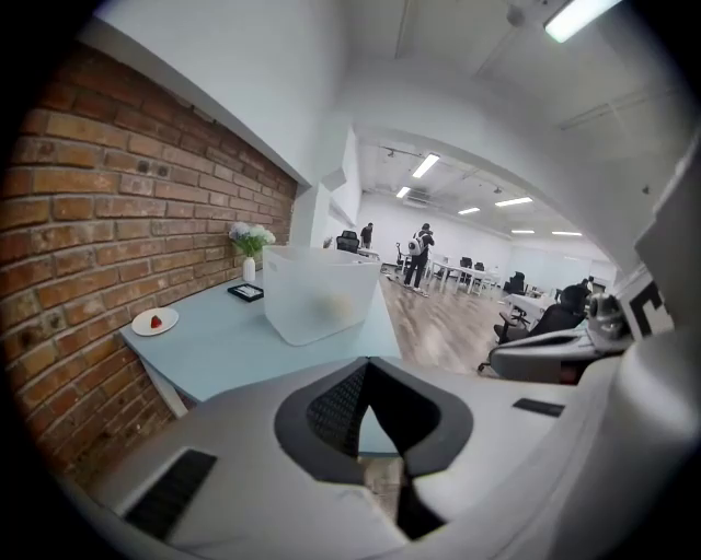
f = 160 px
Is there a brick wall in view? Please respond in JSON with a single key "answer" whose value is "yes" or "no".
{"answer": "yes"}
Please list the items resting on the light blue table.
Plate with a red item, vase of flowers, dark-framed object, translucent bin
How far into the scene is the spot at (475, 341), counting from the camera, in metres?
1.90 m
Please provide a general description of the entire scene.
The photograph shows a bright, open office interior seen through a wide-angle lens, with a gripper in the foreground. A light blue table holding several objects stands against a wall on the left. In the background, people, desks and black office chairs are visible on a wood-look floor beneath ceiling lights.
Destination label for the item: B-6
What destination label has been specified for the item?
B-6
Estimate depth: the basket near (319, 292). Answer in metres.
0.40 m
